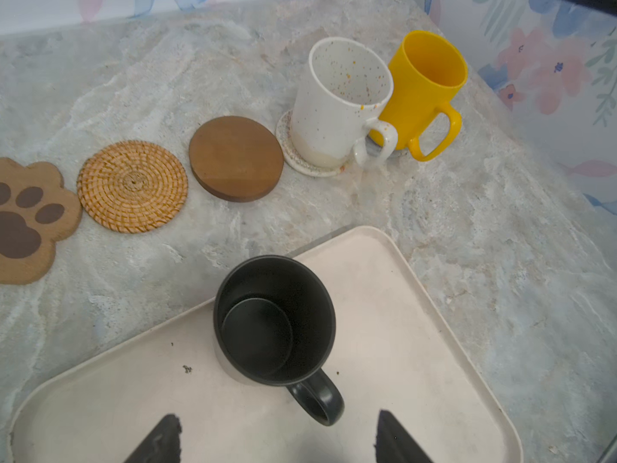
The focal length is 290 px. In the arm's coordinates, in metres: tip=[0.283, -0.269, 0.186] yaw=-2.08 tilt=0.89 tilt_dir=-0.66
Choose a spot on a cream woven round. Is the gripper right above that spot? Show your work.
Cream woven round: at (132, 183)
Going straight down, the gripper lands at: (235, 412)
Error right in the picture ≈ -0.118 m
Error up in the picture ≈ 0.205 m
Picture right, in the arm's axes = (cos(yaw), sin(yaw)) = (cos(-2.08), sin(-2.08)) = (-0.487, -0.873)
Picture up, in the arm's axes = (-sin(yaw), cos(yaw)) = (0.873, -0.487)
Move = error right × picture right + error up × picture up = -0.118 × (-0.487, -0.873) + 0.205 × (0.873, -0.487) = (0.236, 0.003) m
New position = tip + move = (0.283, -0.269) + (0.236, 0.003) = (0.519, -0.266) m
Distance to move = √(0.236² + 0.003²) = 0.236 m
Lined up (within 0.02 m)? 0.236 ≥ 0.02, so no
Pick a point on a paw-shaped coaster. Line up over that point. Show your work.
Paw-shaped coaster: at (3, 215)
Going straight down, the gripper lands at: (235, 412)
Error right in the picture ≈ -0.220 m
Error up in the picture ≈ 0.156 m
Picture right, in the arm's axes = (cos(yaw), sin(yaw)) = (cos(-2.08), sin(-2.08)) = (-0.487, -0.873)
Picture up, in the arm's axes = (-sin(yaw), cos(yaw)) = (0.873, -0.487)
Move = error right × picture right + error up × picture up = -0.220 × (-0.487, -0.873) + 0.156 × (0.873, -0.487) = (0.243, 0.116) m
New position = tip + move = (0.283, -0.269) + (0.243, 0.116) = (0.526, -0.153) m
Distance to move = √(0.243² + 0.116²) = 0.269 m
Lined up already (within 0.02 m)? 0.269 ≥ 0.02, so no
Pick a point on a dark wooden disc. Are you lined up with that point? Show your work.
Dark wooden disc: at (235, 153)
Going straight down, the gripper lands at: (235, 412)
Error right in the picture ≈ -0.012 m
Error up in the picture ≈ 0.254 m
Picture right, in the arm's axes = (cos(yaw), sin(yaw)) = (cos(-2.08), sin(-2.08)) = (-0.487, -0.873)
Picture up, in the arm's axes = (-sin(yaw), cos(yaw)) = (0.873, -0.487)
Move = error right × picture right + error up × picture up = -0.012 × (-0.487, -0.873) + 0.254 × (0.873, -0.487) = (0.228, -0.113) m
New position = tip + move = (0.283, -0.269) + (0.228, -0.113) = (0.511, -0.382) m
Distance to move = √(0.228² + (-0.113)²) = 0.254 m
Lined up (within 0.02 m)? 0.254 ≥ 0.02, so no
